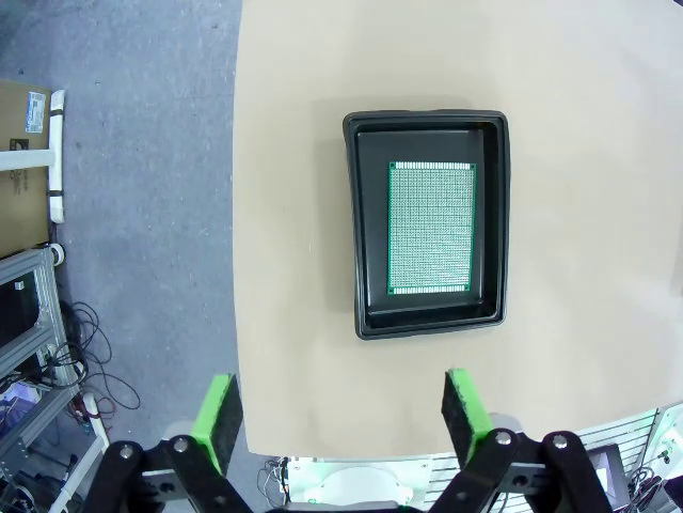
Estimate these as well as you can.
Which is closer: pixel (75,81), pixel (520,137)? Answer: Pixel (520,137)
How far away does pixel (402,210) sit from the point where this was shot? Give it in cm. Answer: 33.1 cm
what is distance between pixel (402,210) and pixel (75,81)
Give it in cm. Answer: 138.7 cm
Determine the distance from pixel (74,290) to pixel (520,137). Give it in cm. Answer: 154.3 cm
